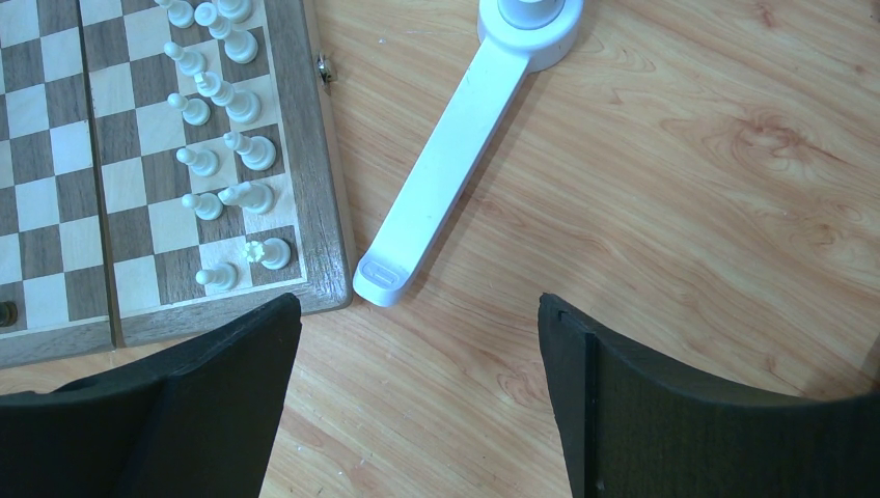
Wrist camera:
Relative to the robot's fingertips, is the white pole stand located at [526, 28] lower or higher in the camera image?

higher

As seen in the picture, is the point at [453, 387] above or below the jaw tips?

below

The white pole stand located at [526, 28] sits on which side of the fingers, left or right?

right

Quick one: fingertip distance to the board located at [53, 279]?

about 26.4 centimetres

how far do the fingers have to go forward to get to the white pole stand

about 16.5 centimetres

